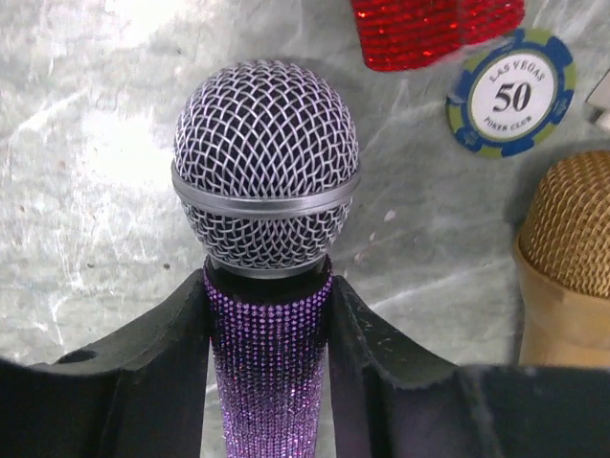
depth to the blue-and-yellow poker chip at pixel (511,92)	132mm
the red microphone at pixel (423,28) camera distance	109mm
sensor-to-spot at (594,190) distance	117mm
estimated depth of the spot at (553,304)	131mm
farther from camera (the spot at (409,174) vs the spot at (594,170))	The spot at (409,174)
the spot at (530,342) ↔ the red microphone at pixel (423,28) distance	119mm
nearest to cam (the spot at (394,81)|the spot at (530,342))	The spot at (394,81)
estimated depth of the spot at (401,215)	153mm
